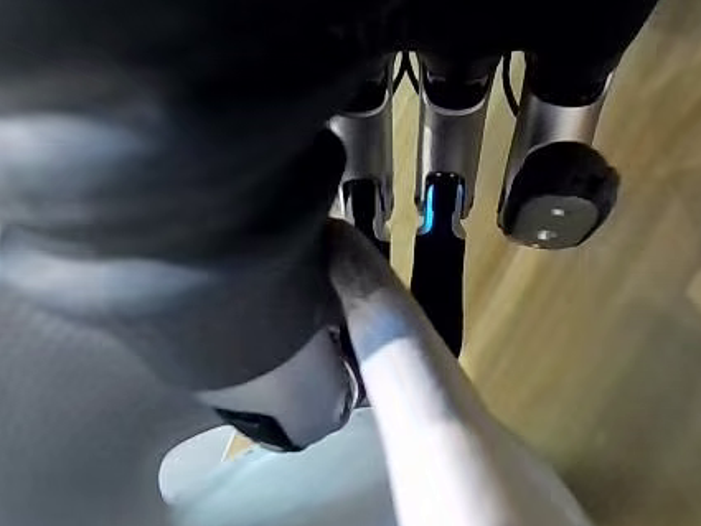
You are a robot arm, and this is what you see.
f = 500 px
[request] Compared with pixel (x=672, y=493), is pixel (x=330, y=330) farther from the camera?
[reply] no
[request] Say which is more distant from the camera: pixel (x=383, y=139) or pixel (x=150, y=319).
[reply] pixel (x=383, y=139)
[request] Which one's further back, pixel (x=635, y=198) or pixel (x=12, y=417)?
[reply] pixel (x=635, y=198)
